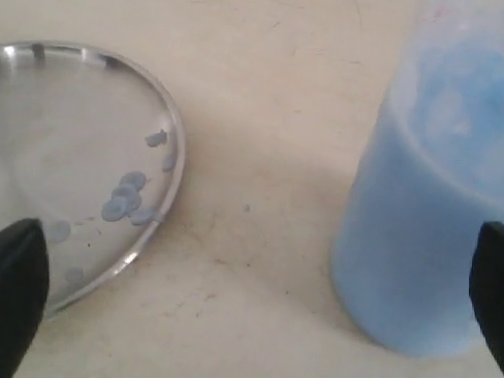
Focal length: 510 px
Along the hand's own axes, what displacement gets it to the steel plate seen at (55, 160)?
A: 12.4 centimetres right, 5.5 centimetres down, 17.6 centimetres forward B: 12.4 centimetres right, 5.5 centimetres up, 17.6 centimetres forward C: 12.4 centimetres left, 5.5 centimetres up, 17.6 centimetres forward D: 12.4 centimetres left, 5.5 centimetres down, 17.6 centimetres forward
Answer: D: 12.4 centimetres left, 5.5 centimetres down, 17.6 centimetres forward
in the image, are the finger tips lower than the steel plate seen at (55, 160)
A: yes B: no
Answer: A: yes
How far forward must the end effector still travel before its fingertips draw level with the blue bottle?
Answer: 2.6 centimetres.
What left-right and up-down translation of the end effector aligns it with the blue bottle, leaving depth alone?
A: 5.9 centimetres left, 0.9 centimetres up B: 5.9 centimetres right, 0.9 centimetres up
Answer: B: 5.9 centimetres right, 0.9 centimetres up
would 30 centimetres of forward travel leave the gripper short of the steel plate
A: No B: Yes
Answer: A: No
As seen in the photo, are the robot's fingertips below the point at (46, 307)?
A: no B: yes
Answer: A: no
